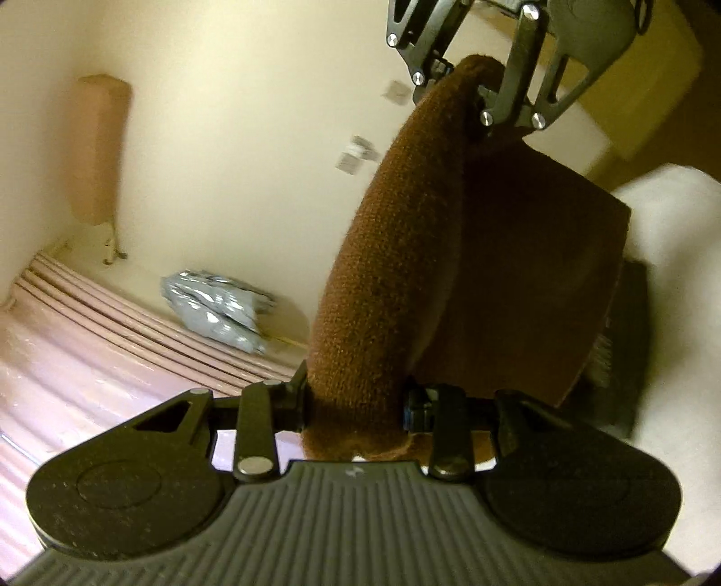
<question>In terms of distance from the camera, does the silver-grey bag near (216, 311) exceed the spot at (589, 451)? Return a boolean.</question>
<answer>true</answer>
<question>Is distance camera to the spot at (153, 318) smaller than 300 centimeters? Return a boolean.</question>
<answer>true</answer>
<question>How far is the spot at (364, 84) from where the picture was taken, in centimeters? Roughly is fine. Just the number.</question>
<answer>115</answer>
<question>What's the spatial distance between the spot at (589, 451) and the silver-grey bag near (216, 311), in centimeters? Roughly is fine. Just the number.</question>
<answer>183</answer>
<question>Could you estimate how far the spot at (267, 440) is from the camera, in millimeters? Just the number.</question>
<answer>71</answer>
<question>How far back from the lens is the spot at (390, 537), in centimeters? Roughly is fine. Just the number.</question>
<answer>4</answer>
